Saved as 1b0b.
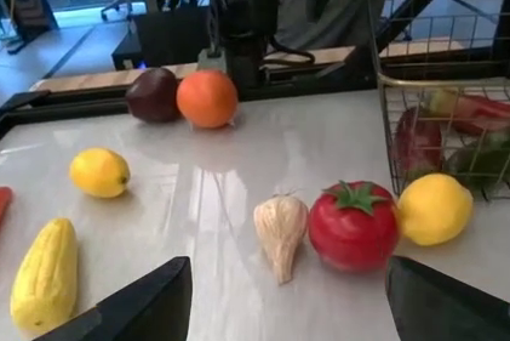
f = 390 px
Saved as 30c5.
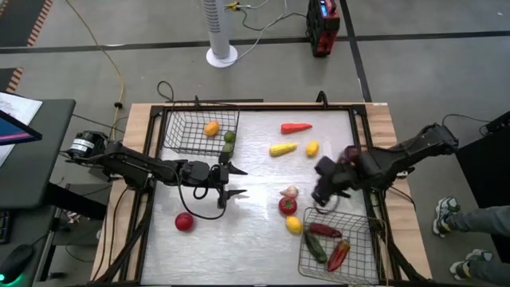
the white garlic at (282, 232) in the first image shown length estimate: 7.1 centimetres
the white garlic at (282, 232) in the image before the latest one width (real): 3.6 centimetres
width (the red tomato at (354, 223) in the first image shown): 6.4 centimetres
